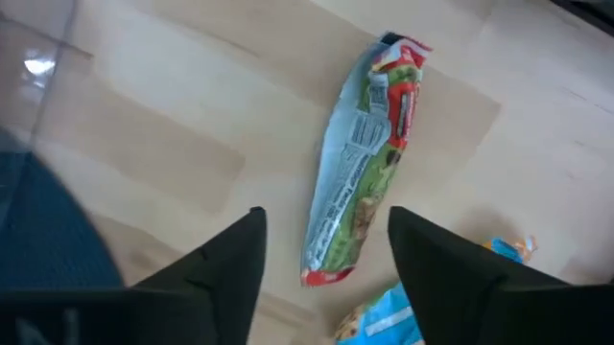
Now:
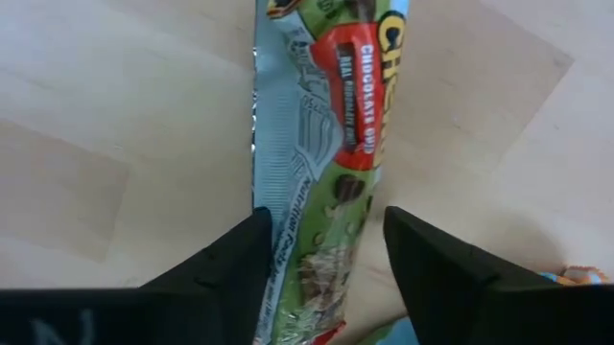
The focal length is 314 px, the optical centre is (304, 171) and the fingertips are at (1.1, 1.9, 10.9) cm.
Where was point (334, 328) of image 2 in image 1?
[350, 268]
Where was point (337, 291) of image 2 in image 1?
[369, 227]
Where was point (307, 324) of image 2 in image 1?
[348, 250]
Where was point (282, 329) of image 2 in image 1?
[335, 249]
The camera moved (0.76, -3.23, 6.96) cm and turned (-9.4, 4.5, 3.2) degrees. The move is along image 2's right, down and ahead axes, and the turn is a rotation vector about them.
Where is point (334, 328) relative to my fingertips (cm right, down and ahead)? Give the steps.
In image 1: (350, 268)
Lens distortion: small
Corrected for the turn = (350, 268) rotated by (9.4, -4.5, -3.2) degrees = (328, 211)
Shift in y = 211 − 328 = -117 px
Pixels from centre = 211 − 171 = 40 px
Depth = (focal length × move down − pixels from centre × move ahead) / shift = (314 × (-3.23) − 40 × 6.96) / (-117) = (-1014.22 − 278.4) / (-117) = -1292.62 / (-117) = 11.0 cm
Right of the camera = (x − centre x) × depth / focal length = (334 − 304) × 11.0 / 314 = 1.1 cm
Down from the camera = (y − centre y) × depth / focal length = (328 − 171) × 11.0 / 314 = 5.5 cm
Offset = (right, down, depth) − fingertips = (1.1, 5.5, 11.0) − (1.1, 1.9, 10.9) = (0.0, 3.6, 0.1) cm
Between the fingers? no
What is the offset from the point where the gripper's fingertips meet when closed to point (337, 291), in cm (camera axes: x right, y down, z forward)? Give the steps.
In image 1: (369, 227)
Lens distortion: small
Corrected for the turn = (369, 227) rotated by (9.4, -4.5, -3.2) degrees = (344, 172)
Shift in y = 172 − 291 = -119 px
Pixels from centre = 172 − 171 = 1 px
Depth = (focal length × move down − pixels from centre × move ahead) / shift = (314 × (-3.23) − 1 × 6.96) / (-119) = (-1014.22 − 6.96) / (-119) = -1021.18 / (-119) = 8.6 cm
Right of the camera = (x − centre x) × depth / focal length = (337 − 304) × 8.6 / 314 = 0.9 cm
Down from the camera = (y − centre y) × depth / focal length = (291 − 171) × 8.6 / 314 = 3.3 cm
Offset = (right, down, depth) − fingertips = (0.9, 3.3, 8.6) − (1.1, 1.9, 10.9) = (-0.2, 1.4, -2.3) cm
Between the fingers? maybe
